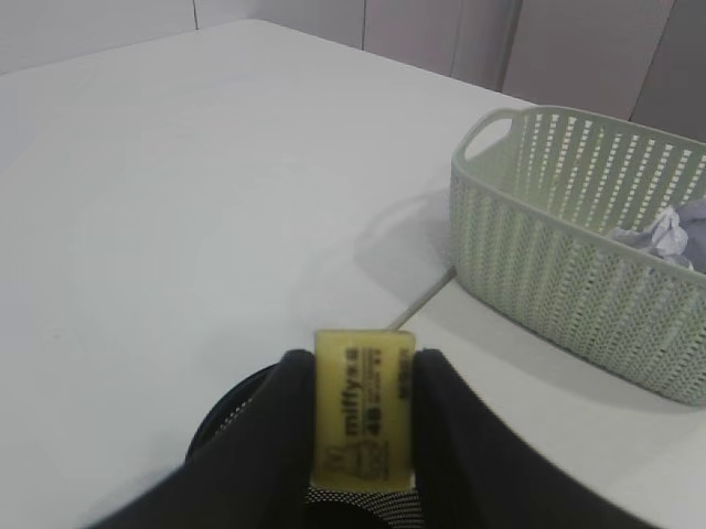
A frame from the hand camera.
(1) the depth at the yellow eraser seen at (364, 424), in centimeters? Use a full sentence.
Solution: Looking through the camera, the yellow eraser seen at (364, 424) is about 11.0 cm away.
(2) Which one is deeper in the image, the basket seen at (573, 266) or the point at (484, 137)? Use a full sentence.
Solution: Checking the point at (484, 137) against the basket seen at (573, 266), the farther from the camera turns out to be the point at (484, 137).
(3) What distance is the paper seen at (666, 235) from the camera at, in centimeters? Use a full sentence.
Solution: Seen from the camera, the paper seen at (666, 235) lies at a depth of 31.0 cm.
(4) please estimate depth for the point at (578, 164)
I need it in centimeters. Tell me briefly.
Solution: The point at (578, 164) is at a depth of 42.2 cm.
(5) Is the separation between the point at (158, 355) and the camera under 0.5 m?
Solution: yes
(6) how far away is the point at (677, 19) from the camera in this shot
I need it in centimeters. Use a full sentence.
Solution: The point at (677, 19) lies at roughly 147.2 cm from the camera.
